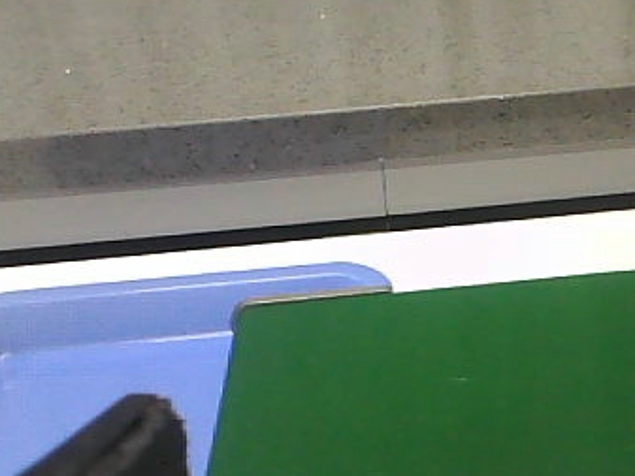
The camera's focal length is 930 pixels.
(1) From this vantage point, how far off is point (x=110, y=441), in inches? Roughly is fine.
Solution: 4
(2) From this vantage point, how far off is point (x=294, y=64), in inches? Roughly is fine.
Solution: 26
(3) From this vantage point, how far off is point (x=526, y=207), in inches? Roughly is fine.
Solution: 25
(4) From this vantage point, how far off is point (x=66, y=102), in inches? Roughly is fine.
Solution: 25
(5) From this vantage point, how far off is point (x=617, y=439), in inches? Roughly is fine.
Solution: 14
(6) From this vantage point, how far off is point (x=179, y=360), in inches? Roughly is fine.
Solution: 21
